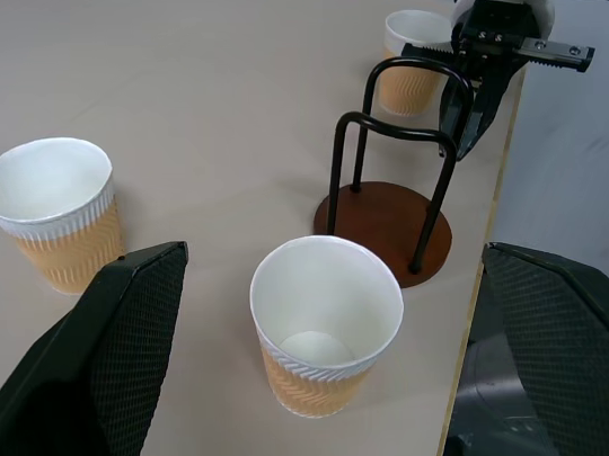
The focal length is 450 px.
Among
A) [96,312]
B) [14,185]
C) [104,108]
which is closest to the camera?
[96,312]

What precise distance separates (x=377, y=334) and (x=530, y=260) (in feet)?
0.514

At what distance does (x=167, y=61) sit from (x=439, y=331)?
0.422m

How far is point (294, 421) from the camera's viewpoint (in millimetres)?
257

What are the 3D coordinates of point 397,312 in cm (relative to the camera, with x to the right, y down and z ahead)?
(4.4, 4.0, 21.3)

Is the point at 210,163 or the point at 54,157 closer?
the point at 54,157

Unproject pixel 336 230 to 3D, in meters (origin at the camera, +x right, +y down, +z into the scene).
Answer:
(0.025, 0.002, 0.347)

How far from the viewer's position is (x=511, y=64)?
0.291 meters

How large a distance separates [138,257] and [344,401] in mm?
186

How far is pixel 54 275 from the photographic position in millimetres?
270

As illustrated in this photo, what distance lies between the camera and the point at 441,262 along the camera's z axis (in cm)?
33.6

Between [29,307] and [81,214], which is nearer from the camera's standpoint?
[81,214]

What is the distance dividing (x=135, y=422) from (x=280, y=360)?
131 mm

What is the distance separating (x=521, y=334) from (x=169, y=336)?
7.2cm

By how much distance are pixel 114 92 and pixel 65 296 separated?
10.12 inches

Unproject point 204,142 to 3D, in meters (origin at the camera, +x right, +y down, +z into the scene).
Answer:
(-0.094, -0.081, 0.415)

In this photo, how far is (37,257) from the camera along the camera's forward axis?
9.95 inches

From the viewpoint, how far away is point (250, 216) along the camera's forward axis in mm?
358

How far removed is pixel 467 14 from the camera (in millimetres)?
298

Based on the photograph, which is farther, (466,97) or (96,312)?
(466,97)

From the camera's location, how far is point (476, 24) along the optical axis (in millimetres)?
284

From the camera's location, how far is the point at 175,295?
96 mm

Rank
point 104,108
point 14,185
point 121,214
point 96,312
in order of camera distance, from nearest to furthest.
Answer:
point 96,312, point 14,185, point 121,214, point 104,108
